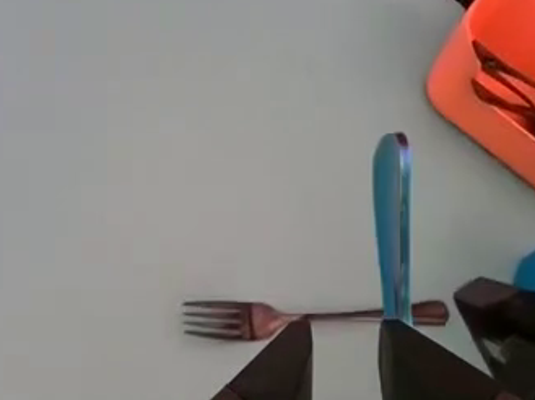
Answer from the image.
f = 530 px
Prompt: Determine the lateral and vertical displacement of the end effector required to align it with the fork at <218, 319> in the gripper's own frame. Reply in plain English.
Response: Go 5.9 cm left and 10.1 cm down.

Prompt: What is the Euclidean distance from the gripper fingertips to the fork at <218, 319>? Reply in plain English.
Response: About 23.3 cm.

